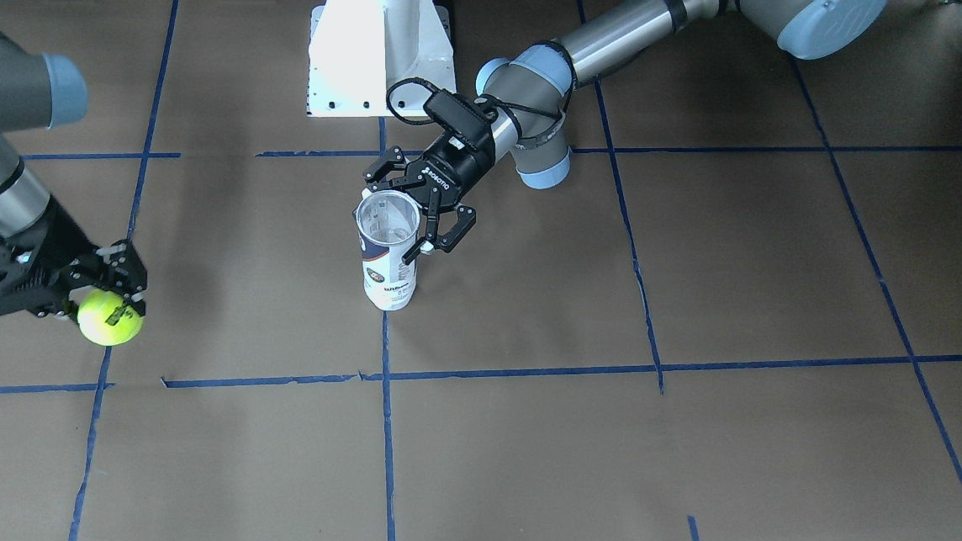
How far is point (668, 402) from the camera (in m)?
0.840
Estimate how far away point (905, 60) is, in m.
1.148
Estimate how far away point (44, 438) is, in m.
0.779
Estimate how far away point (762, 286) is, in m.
0.922
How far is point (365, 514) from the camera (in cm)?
75.7
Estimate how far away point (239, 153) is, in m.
0.983
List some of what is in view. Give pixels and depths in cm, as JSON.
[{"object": "near yellow tennis ball", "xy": [104, 317], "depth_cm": 66.0}, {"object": "clear tennis ball can", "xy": [388, 221], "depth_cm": 77.2}]
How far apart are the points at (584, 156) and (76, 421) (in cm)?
89.0
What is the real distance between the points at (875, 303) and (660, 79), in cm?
53.0
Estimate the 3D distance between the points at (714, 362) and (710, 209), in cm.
27.4
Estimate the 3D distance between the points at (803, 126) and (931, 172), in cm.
22.7
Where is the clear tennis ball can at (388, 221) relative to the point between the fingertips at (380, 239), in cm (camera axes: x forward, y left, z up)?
5.4, -0.6, 3.0
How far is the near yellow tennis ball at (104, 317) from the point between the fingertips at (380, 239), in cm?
32.9
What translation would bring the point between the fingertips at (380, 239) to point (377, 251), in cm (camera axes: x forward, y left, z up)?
-1.1, 0.3, -1.6
